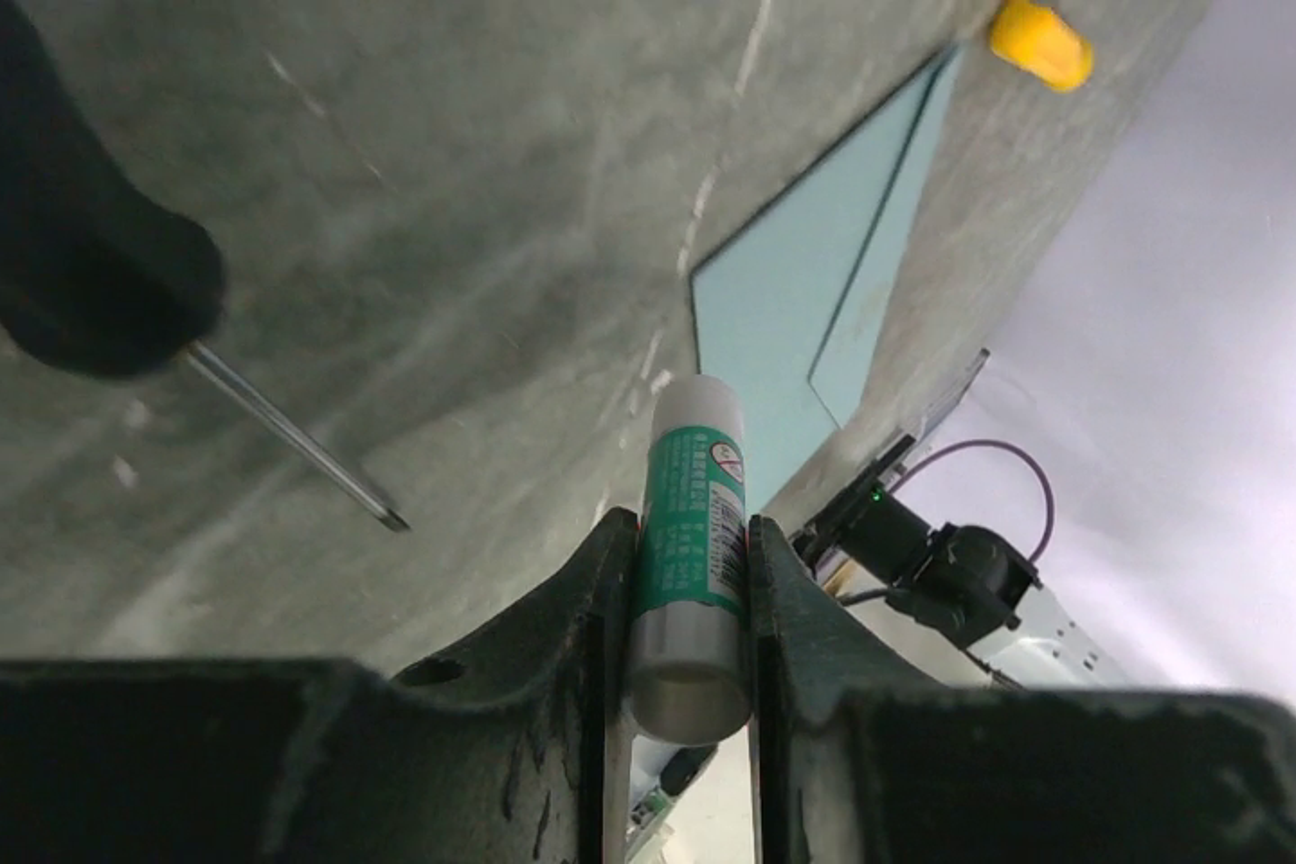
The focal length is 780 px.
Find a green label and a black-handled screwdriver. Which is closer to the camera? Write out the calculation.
Green label: pixel (693, 494), depth: about 13.9 cm
Black-handled screwdriver: pixel (96, 269), depth: about 6.3 cm
Depths: 6.3 < 13.9
Answer: black-handled screwdriver
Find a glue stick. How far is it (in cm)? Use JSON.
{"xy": [688, 675], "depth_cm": 10.9}
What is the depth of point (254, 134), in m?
0.082
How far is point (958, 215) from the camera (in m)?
0.353
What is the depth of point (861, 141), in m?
0.203
